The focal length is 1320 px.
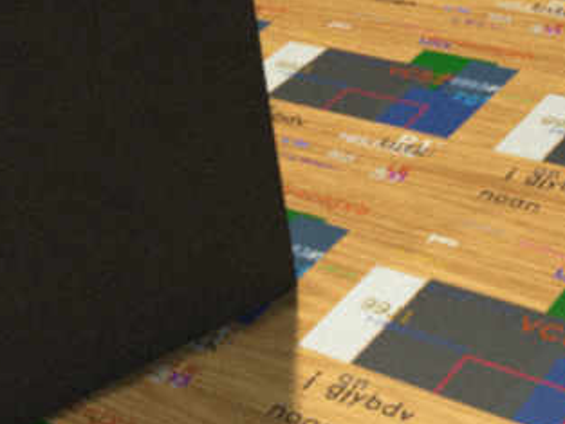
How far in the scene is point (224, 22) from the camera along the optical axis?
860 mm

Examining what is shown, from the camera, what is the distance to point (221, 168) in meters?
0.907

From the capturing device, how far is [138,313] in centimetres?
91.8

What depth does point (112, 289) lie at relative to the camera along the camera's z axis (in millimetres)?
897

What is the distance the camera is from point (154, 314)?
3.040ft

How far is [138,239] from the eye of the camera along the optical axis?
2.925 ft

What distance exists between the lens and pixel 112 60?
82.4 centimetres

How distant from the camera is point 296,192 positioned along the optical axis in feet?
3.635
